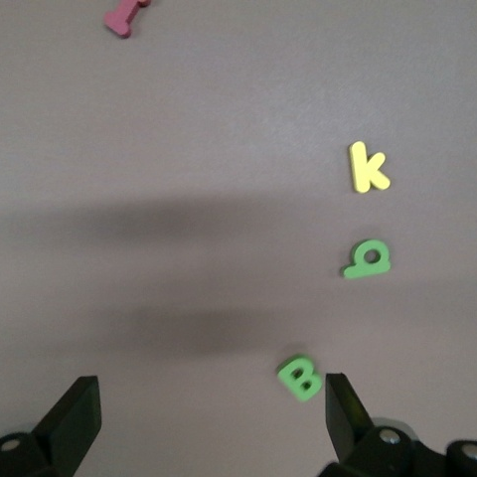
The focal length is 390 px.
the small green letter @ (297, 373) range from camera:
28.4 centimeters
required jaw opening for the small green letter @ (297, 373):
3.3 centimeters
